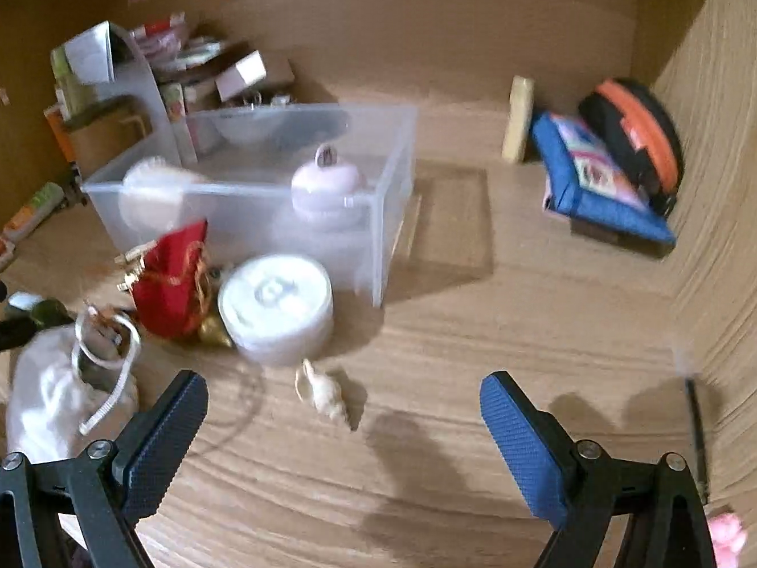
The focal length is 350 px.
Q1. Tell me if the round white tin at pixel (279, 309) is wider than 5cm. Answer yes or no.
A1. Yes

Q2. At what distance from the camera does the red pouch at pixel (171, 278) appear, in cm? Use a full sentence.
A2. The z-distance from the camera to the red pouch at pixel (171, 278) is 20.0cm.

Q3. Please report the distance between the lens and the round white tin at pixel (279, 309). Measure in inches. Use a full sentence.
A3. From where the picture was taken, the round white tin at pixel (279, 309) is about 7.3in away.

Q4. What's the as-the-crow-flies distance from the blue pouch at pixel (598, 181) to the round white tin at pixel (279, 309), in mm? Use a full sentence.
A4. A straight line from the blue pouch at pixel (598, 181) to the round white tin at pixel (279, 309) would be 261mm long.

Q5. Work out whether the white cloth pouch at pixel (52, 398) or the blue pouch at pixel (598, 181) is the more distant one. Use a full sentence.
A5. Of the pair the white cloth pouch at pixel (52, 398) and the blue pouch at pixel (598, 181), the one farther out is the blue pouch.

